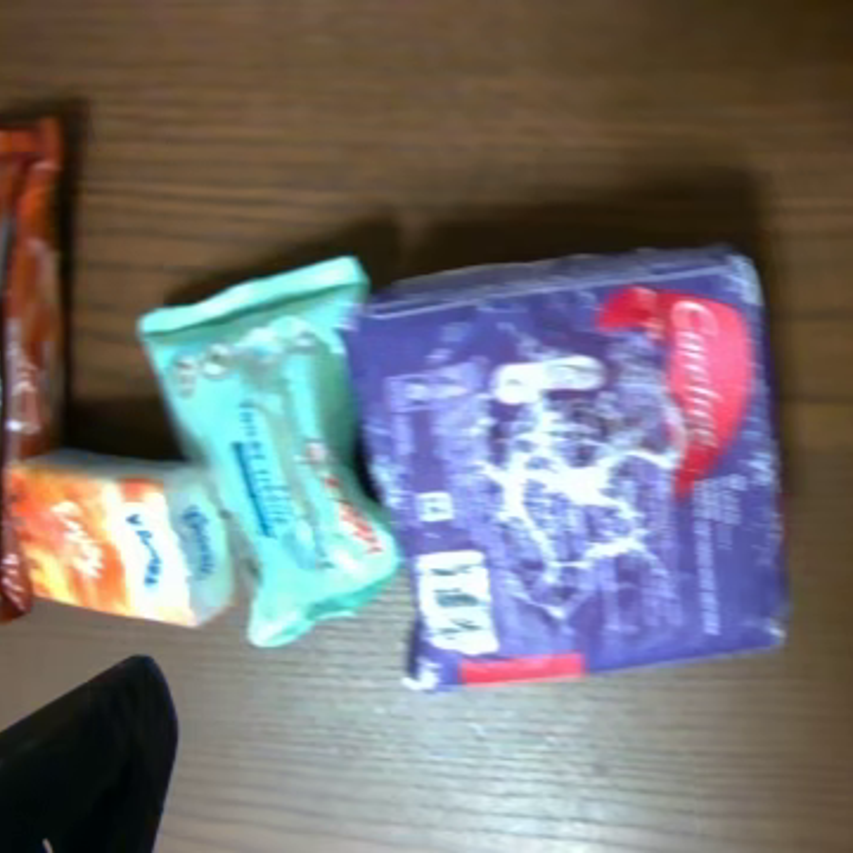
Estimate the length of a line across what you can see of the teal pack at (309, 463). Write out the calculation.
Real span ≈ 11.2 cm
Edge pixels: (244, 283), (360, 604)
Span in pixels = √((360 - 244)² + (604 - 283)²) = 341 px
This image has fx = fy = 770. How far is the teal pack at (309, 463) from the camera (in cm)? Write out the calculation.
Depth = focal length · real span / span in pixels = 770 · 11.2 / 341 = 25.3 cm
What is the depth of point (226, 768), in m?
0.31
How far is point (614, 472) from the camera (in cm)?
21.9
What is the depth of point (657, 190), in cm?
26.6
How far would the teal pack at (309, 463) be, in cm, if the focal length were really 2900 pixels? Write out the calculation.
Depth = focal length · real span / span in pixels = 2900 · 11.2 / 341 = 95.2 cm
